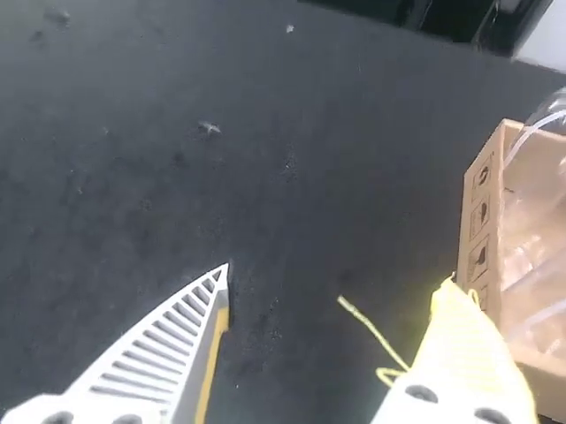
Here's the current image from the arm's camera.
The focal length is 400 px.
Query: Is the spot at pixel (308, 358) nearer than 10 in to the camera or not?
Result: yep
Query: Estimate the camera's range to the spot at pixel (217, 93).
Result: About 304 mm from the camera.
